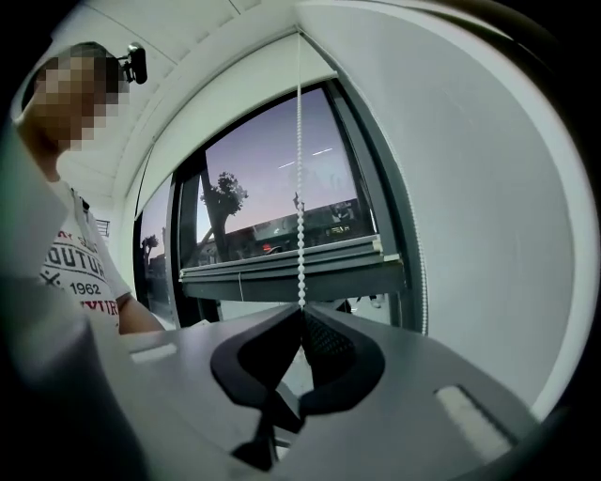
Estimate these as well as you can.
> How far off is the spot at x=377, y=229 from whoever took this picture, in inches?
11.2 inches.
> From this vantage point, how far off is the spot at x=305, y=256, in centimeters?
34.3 centimeters.
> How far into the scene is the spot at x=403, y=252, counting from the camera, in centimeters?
25.7 centimeters.
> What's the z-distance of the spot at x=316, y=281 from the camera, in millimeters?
331 millimeters.
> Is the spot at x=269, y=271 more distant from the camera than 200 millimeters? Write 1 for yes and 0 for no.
1
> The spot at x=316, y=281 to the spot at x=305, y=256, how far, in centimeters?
6.5 centimeters.
